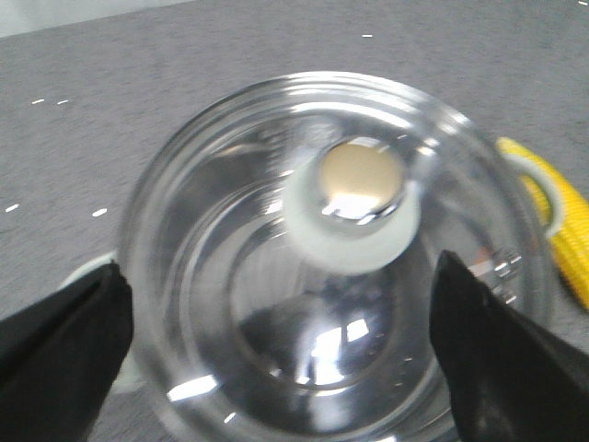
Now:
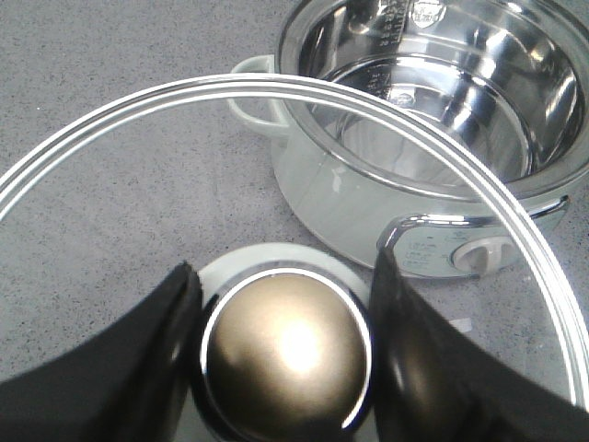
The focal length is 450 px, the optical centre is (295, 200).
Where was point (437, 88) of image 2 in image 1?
[339, 210]
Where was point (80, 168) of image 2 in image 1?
out of view
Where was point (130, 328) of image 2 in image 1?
on the gripper
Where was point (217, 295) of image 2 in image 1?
moved
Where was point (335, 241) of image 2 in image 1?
out of view
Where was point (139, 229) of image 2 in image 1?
out of view
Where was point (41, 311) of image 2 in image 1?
out of view
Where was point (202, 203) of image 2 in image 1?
hidden
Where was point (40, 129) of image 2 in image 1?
out of view
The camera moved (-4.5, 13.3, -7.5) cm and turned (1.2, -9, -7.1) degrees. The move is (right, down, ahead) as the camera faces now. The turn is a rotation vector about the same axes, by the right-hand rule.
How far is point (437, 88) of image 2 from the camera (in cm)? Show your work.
Match in image 1: (339, 210)
Lens distortion: small
Without the rotation = (339, 210) rotated by (-1.2, 9, 7.1) degrees = (410, 230)
Disparity in y = 230 - 88 = 142 px
Pixels from centre = 230 - 200 = 30 px
Depth = (focal length * move down - pixels from centre * move ahead) / disparity = (450 * 13.3 - 30 * (-7.5)) / 142 = (5985 - (-225)) / 142 = 6210 / 142 = 43.7 cm
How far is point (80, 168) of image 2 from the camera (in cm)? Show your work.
Match in image 1: out of view, so can't triangulate
Depth by eye ≈ 43.5 cm
